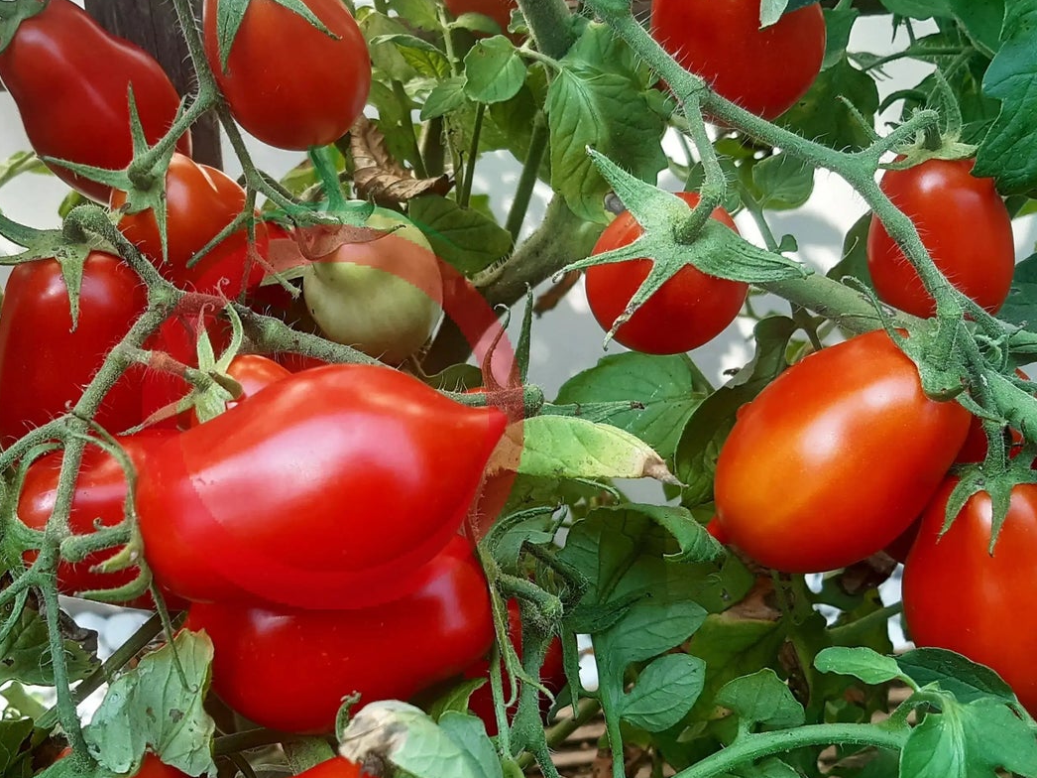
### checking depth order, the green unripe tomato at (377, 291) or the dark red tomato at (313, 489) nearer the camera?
The dark red tomato.

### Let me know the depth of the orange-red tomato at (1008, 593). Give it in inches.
15.2 in.

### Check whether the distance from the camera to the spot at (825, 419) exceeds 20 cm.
Yes.

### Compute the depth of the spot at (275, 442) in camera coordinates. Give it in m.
0.320 m.

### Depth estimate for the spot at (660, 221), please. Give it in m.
0.336 m.

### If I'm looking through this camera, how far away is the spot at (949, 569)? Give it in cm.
39.7 cm.

